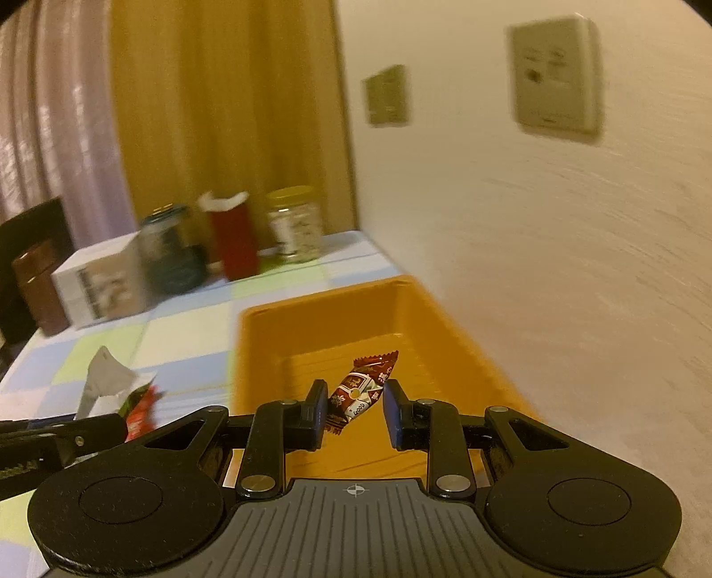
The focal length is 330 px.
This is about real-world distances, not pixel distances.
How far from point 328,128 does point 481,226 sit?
485mm

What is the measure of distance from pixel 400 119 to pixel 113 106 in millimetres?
607

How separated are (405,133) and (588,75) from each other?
31.7 cm

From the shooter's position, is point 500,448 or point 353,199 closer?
point 500,448

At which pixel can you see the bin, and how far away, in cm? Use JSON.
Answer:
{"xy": [312, 329], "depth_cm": 39.1}

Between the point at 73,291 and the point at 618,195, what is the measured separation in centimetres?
79.5

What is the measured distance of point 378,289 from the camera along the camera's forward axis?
15.52 inches

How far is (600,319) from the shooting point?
19.4 centimetres

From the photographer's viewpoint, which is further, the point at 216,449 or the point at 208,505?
the point at 216,449

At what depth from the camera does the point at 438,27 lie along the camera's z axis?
10.13 inches

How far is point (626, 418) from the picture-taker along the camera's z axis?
0.174 m

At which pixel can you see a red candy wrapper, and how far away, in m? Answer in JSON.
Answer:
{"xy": [363, 389], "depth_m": 0.139}

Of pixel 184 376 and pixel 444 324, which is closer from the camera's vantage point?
pixel 444 324

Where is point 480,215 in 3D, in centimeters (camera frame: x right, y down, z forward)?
(12.9, -9.4, 31.7)

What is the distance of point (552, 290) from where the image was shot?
240 millimetres

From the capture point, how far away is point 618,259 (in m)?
0.168

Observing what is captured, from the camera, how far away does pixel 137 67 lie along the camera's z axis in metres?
0.451

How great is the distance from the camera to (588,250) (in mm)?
194

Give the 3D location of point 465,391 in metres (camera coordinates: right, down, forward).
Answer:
(0.098, 0.075, 0.280)
